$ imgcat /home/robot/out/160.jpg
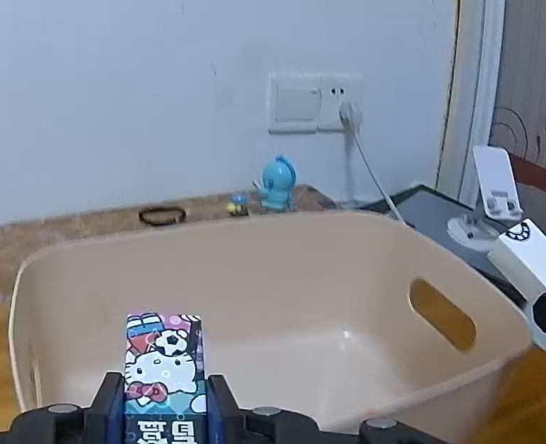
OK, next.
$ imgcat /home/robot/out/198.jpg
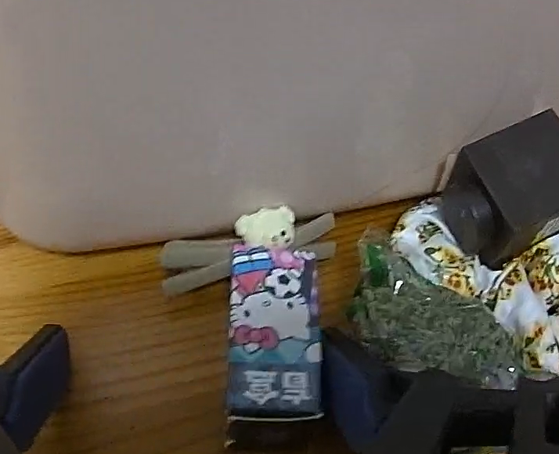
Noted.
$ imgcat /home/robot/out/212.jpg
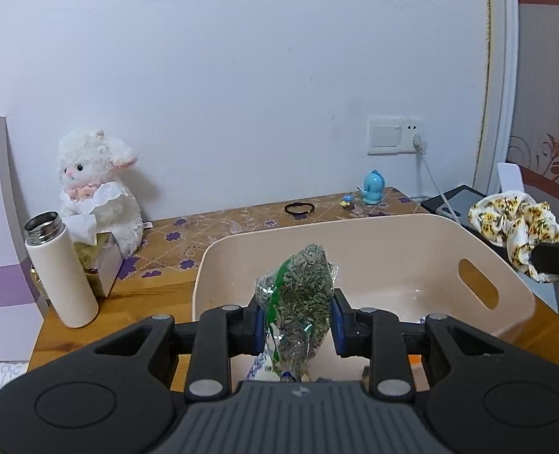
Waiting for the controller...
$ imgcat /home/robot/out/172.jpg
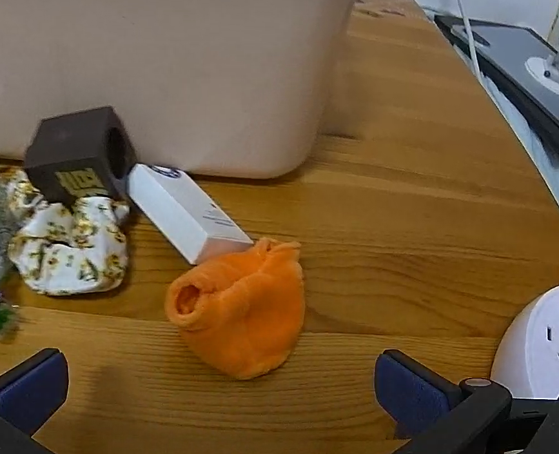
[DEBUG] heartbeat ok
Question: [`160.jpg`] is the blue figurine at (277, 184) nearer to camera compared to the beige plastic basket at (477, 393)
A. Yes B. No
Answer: B. No

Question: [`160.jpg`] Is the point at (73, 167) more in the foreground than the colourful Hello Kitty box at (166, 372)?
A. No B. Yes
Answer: A. No

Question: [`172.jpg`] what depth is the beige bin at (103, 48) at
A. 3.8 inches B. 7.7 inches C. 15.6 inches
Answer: B. 7.7 inches

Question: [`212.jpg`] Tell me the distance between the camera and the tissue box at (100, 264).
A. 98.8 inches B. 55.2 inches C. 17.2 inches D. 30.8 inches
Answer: C. 17.2 inches

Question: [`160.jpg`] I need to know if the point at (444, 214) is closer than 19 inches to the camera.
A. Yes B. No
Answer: B. No

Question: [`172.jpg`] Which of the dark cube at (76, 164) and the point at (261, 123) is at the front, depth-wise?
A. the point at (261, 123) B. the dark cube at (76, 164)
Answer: B. the dark cube at (76, 164)

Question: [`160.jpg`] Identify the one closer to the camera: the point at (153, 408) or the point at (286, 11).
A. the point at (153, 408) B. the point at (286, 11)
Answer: A. the point at (153, 408)

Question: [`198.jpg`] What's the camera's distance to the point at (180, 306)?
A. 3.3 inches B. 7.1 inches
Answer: B. 7.1 inches

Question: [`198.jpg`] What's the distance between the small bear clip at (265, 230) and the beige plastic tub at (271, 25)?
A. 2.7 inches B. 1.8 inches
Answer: A. 2.7 inches

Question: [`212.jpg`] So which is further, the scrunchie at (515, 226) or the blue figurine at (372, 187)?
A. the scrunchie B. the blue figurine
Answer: B. the blue figurine

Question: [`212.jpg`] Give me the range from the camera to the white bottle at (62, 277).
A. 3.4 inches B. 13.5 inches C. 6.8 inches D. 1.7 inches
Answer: B. 13.5 inches

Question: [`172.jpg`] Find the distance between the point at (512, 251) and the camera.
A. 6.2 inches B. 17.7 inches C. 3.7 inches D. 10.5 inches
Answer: D. 10.5 inches

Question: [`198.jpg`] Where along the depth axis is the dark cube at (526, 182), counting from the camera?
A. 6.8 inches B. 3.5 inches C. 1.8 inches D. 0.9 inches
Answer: A. 6.8 inches

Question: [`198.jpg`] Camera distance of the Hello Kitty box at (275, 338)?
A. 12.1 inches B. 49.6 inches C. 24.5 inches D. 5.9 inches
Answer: D. 5.9 inches

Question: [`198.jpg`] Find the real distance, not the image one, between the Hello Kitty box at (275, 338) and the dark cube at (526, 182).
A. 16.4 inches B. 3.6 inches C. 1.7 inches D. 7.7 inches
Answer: B. 3.6 inches

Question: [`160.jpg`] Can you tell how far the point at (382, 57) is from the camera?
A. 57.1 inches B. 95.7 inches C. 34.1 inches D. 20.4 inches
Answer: C. 34.1 inches

